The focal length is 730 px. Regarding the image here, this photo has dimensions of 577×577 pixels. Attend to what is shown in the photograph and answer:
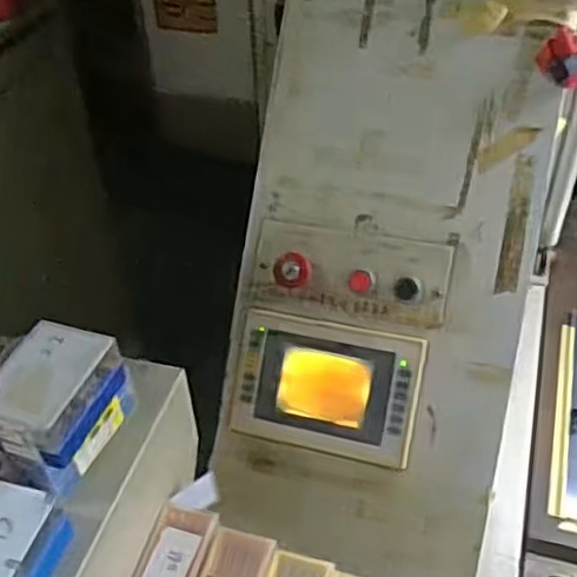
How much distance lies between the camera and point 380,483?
30.31 inches

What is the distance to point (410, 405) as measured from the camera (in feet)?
2.50

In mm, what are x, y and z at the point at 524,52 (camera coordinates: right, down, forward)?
(233, -233, 741)

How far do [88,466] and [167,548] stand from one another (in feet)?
0.42

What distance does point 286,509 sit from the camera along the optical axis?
2.561ft

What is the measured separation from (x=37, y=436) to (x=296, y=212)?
14.41 inches

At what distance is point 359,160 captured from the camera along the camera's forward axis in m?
0.79

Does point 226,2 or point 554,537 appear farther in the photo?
point 226,2

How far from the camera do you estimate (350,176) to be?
2.591 ft

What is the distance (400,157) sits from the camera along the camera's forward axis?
2.535 feet

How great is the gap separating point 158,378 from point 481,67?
44.9 cm

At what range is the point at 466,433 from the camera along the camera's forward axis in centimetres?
74.9

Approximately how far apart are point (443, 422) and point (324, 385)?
127 millimetres

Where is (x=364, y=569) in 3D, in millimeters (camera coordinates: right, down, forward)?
(80, 296, 774)

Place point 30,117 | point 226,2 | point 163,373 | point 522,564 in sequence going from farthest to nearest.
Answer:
1. point 226,2
2. point 30,117
3. point 522,564
4. point 163,373

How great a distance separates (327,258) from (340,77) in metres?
0.19

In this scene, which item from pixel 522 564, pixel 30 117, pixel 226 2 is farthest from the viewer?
pixel 226 2

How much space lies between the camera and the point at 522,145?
0.74m

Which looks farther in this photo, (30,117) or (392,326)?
(30,117)

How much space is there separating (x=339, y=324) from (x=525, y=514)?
14.50 inches

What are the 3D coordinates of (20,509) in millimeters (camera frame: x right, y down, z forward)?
(-211, 174, 568)

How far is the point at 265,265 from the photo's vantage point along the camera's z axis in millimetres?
791

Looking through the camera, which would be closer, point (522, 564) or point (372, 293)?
point (372, 293)
